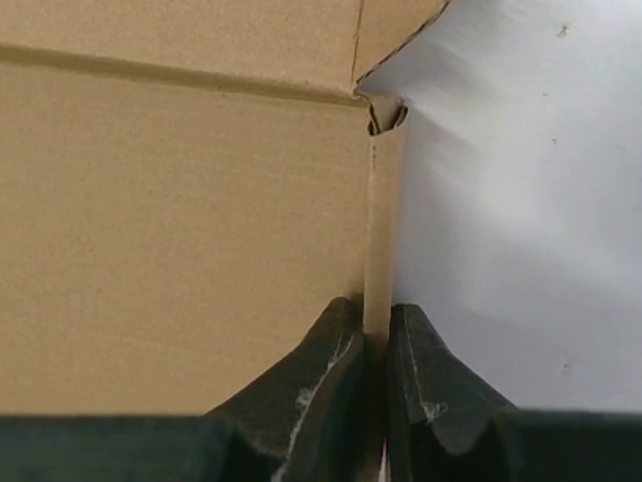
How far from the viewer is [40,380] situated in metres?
0.20

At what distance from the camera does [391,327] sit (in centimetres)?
12.2

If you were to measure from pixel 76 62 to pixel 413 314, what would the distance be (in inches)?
4.02

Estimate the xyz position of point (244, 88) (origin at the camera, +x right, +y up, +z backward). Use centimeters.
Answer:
(-1.8, 3.6, -14.7)

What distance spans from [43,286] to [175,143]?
62 mm

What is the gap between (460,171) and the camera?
0.14m

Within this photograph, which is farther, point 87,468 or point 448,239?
point 448,239

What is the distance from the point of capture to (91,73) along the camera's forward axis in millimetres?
157

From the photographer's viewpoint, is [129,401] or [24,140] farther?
[129,401]

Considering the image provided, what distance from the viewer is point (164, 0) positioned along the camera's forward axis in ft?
0.46

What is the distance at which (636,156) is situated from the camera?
0.13 meters

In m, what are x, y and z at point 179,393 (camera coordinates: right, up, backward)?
(-0.041, -0.045, -0.186)

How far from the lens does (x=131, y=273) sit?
17.6cm

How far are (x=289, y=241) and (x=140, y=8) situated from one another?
0.06 m

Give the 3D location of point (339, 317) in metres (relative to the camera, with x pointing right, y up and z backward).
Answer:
(0.004, -0.016, -0.125)

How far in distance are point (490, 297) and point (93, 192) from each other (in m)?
0.11

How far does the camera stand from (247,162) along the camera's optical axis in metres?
0.15

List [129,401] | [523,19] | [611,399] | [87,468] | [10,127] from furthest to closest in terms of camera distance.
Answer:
[129,401], [10,127], [611,399], [523,19], [87,468]

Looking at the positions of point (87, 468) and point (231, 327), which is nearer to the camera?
point (87, 468)

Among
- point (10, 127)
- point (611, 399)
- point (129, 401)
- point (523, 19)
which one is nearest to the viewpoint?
point (523, 19)

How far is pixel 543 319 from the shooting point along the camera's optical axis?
14.4 centimetres

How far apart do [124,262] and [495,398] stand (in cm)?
12.1

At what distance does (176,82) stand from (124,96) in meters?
0.01
